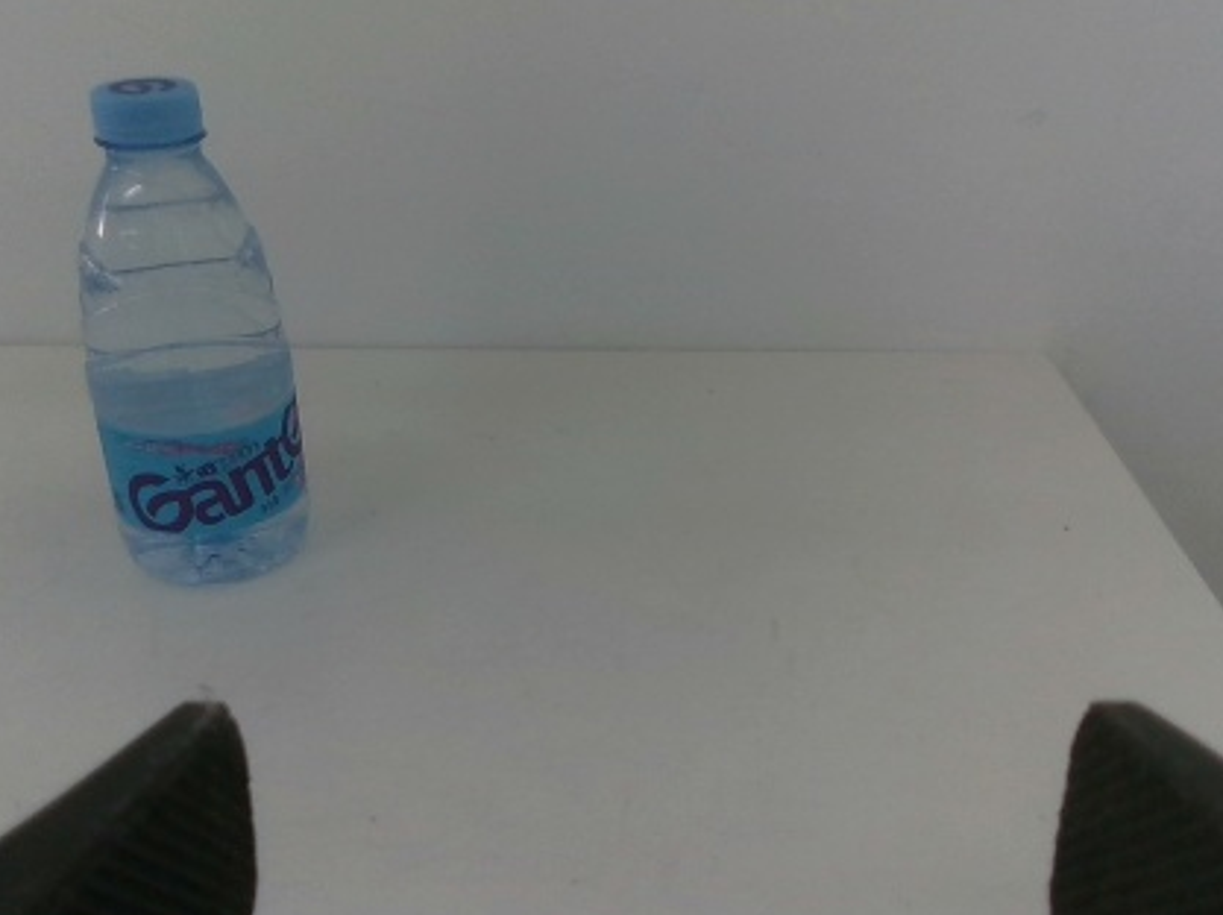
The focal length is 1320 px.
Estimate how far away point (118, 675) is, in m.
0.415
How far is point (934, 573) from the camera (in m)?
0.472
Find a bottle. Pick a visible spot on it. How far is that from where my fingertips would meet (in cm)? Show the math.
Where the fingertips would meet: pixel (648, 813), depth ~ 11.9 cm
Bottle: pixel (186, 341), depth ~ 42.1 cm
Ahead = object depth - fingertip depth = 42.1 - 11.9 = 30.2 cm
Right of the fingertips ~ -12.8 cm
Down from the fingertips ~ -6.8 cm
Total distance = sqrt(ahead**2 + right**2 + down**2) = sqrt(30.2**2 + (-12.8)**2 + (-6.8)**2) = 33.5 cm
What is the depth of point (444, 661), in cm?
42.3
